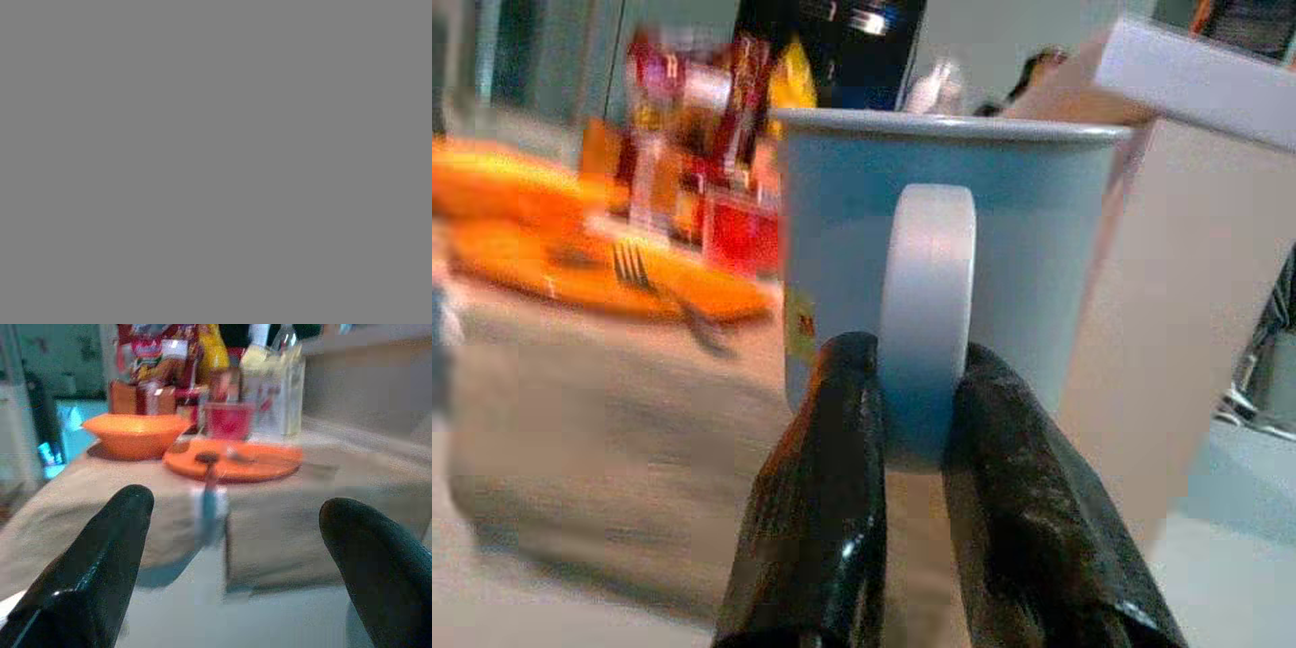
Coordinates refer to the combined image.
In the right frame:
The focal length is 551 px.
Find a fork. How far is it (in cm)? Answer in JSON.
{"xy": [632, 268], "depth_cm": 45.1}
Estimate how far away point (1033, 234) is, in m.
0.11
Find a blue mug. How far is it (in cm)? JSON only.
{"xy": [945, 256], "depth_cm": 8.3}
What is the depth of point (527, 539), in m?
0.37
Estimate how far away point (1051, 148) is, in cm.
10.2
